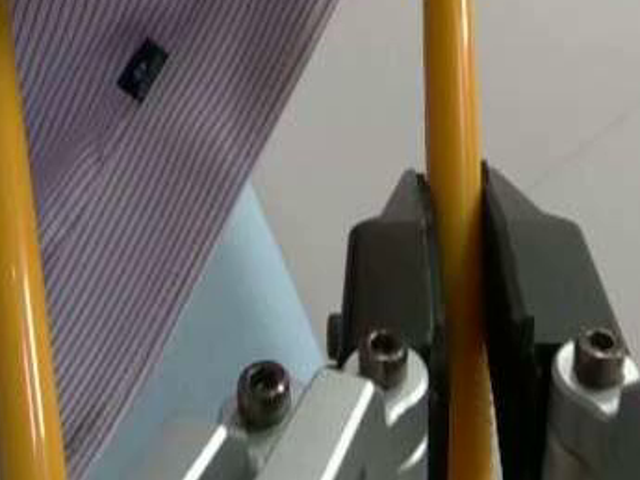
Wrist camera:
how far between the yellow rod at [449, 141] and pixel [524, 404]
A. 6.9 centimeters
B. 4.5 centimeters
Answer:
B
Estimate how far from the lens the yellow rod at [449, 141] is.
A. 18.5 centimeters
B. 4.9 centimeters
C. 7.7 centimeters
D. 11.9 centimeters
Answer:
D
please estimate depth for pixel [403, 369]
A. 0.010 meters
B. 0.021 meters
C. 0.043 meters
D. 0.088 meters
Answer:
D
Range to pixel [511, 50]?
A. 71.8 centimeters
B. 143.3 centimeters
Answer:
A
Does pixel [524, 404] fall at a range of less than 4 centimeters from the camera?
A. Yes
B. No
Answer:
B
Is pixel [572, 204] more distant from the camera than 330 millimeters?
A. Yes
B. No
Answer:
A
